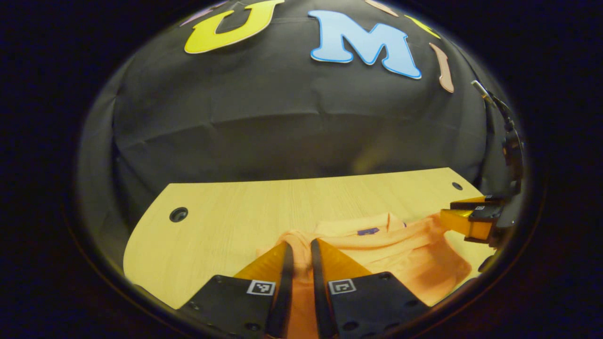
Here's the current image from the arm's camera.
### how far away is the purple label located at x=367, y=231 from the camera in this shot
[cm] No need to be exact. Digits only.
23

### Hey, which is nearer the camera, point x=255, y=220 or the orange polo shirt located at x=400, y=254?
orange polo shirt located at x=400, y=254

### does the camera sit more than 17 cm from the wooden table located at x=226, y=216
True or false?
True

